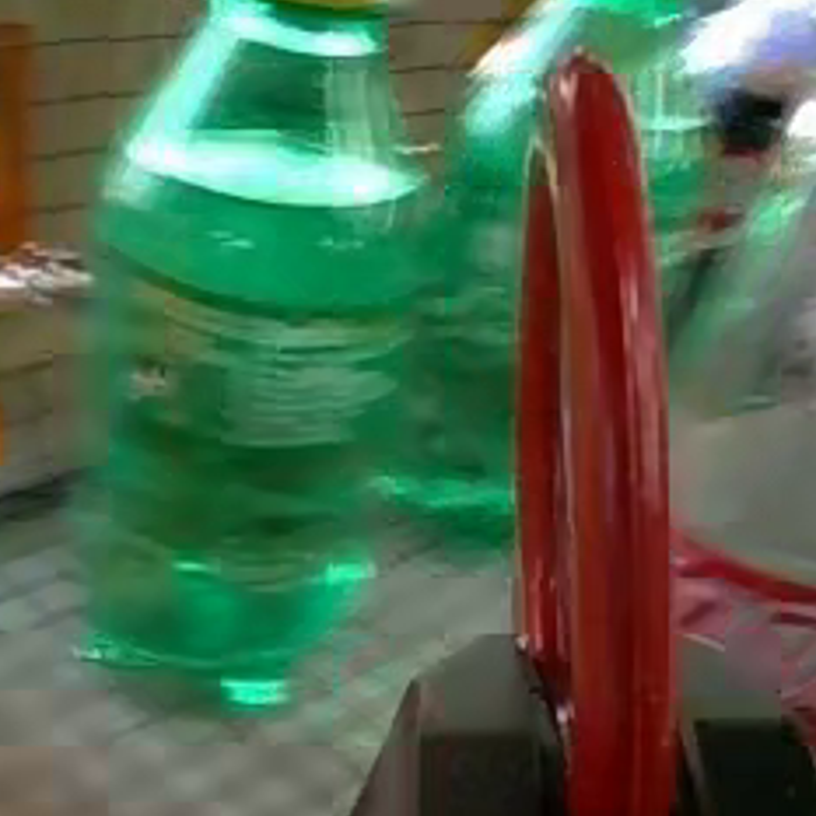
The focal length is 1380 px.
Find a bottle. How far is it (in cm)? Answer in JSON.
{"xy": [260, 190], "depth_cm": 23.1}
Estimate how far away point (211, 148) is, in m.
0.23
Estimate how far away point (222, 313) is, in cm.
23.8
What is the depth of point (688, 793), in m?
0.07
